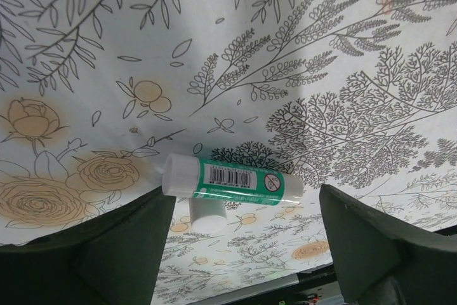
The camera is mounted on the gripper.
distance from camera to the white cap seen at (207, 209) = 14.0 cm
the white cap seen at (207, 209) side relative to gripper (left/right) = Left
